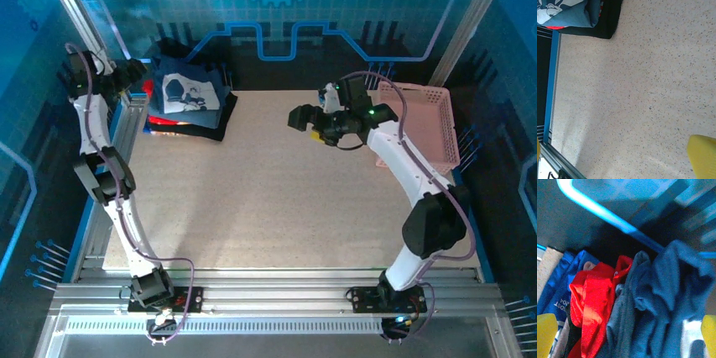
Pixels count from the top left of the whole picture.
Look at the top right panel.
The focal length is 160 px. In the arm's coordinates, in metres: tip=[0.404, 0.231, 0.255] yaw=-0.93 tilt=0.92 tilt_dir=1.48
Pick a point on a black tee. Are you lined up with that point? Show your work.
Black tee: at (610, 19)
Going straight down, the gripper lands at: (711, 114)
Error right in the image ≈ -0.209 m
Error up in the image ≈ 0.238 m
Image right, in the arm's axes = (cos(yaw), sin(yaw)) = (cos(-0.93), sin(-0.93)) = (0.598, -0.802)
Image up, in the arm's axes = (-sin(yaw), cos(yaw)) = (0.802, 0.598)
Move = error right × image right + error up × image up = -0.209 × (0.598, -0.802) + 0.238 × (0.802, 0.598) = (0.066, 0.310) m
Goal = tip + move = (0.404, 0.231) + (0.066, 0.310) = (0.470, 0.541) m
Length of the move = √(0.066² + 0.310²) = 0.317 m
Lined up (within 0.02 m)? 0.317 ≥ 0.02, so no
